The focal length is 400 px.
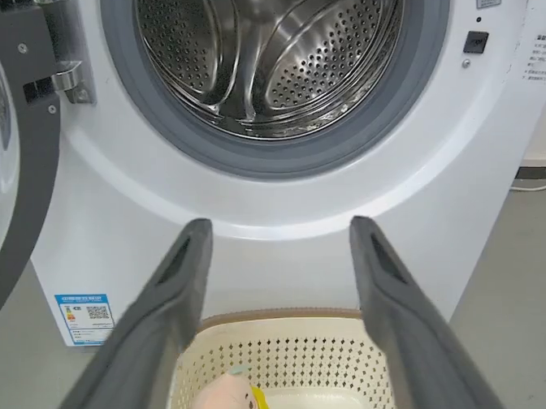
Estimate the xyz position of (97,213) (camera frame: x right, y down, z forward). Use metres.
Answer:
(-0.207, 0.011, 0.474)

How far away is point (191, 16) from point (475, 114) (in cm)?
52.1

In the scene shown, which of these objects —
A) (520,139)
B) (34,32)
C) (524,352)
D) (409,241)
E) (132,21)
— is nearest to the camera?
(34,32)

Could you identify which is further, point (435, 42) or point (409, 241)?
point (409, 241)

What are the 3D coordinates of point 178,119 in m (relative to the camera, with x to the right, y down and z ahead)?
(-0.104, -0.092, 0.438)

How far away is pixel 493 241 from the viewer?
897 millimetres

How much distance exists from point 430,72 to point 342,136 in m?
0.118

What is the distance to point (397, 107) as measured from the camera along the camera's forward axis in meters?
0.441

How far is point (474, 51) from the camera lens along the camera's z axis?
0.411m

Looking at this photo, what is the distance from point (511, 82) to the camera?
41.1cm

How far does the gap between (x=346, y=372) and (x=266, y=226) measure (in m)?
0.248

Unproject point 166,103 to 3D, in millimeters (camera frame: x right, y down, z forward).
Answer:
(-114, -108, 428)

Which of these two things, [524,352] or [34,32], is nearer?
[34,32]

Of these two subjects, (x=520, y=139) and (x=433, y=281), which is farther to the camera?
(x=433, y=281)

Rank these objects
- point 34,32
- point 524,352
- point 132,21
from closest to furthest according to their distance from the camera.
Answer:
point 34,32
point 132,21
point 524,352

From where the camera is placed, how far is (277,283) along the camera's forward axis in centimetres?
55.7

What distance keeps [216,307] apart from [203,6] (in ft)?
1.710

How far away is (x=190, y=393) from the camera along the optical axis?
0.499 metres

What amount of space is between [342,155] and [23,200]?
12.92 inches

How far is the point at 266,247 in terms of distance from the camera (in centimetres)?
51.9

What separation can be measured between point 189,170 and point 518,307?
0.676 metres

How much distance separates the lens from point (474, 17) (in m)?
0.392

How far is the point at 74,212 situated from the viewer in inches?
18.58
